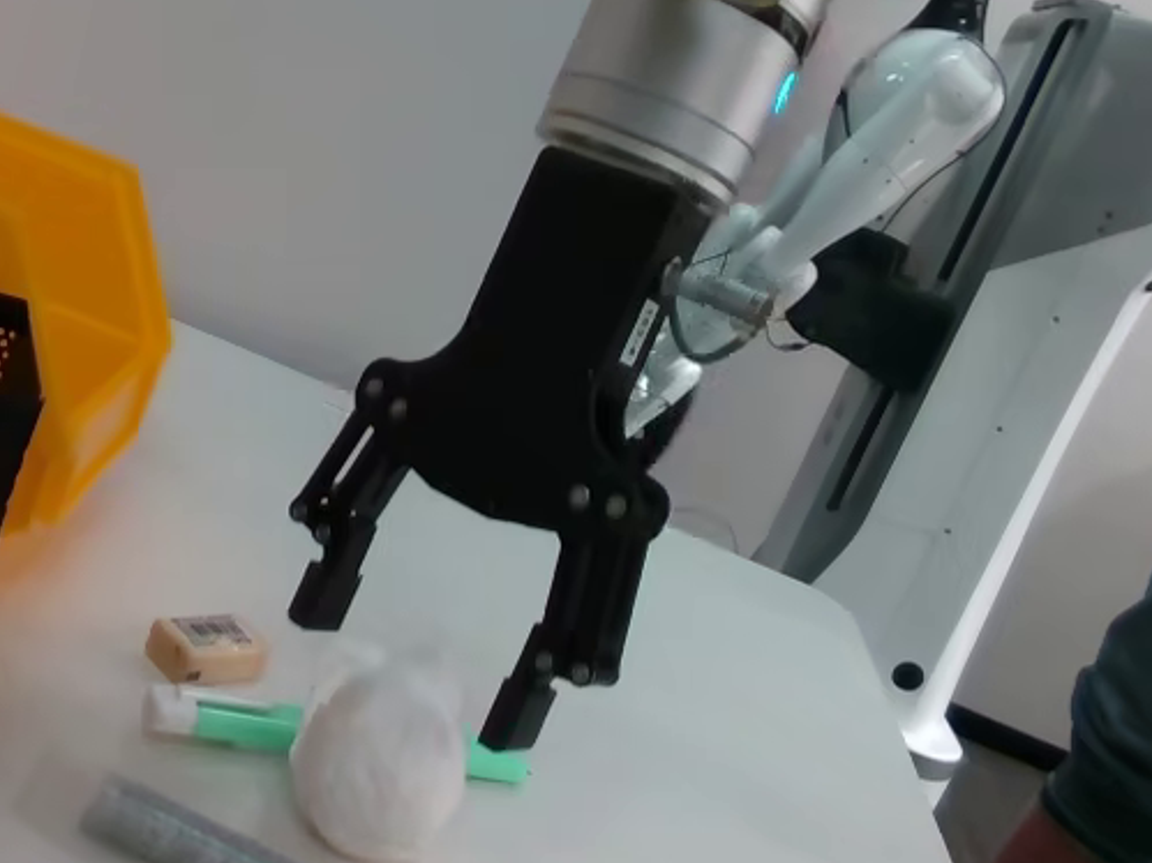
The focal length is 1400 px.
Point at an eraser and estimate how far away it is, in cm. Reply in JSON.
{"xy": [199, 647], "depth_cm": 42.5}
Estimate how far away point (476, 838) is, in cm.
40.7
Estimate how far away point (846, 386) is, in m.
2.014
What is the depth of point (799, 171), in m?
1.944
